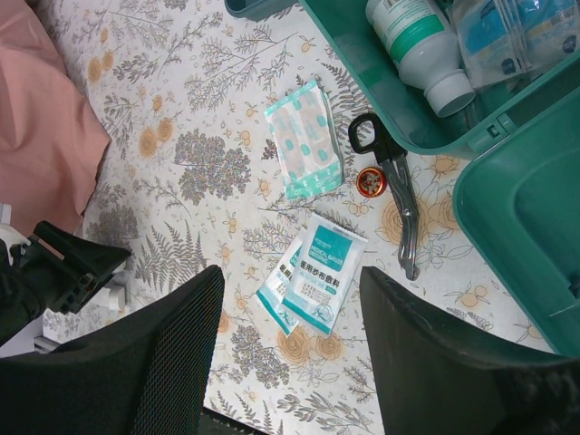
Need depth of pixel (x=89, y=234) from the camera.
Answer:
25.0 inches
Of the white bottle at (x=418, y=41) and pixel (x=265, y=88), which sits deeper in the scene?
Answer:
Pixel (x=265, y=88)
Does pixel (x=358, y=397) appear deeper in the image than pixel (x=515, y=418)? (yes/no)
Answer:
Yes
Q: distance between pixel (x=26, y=315) and the white bottle at (x=418, y=41)?
Answer:
18.1 inches
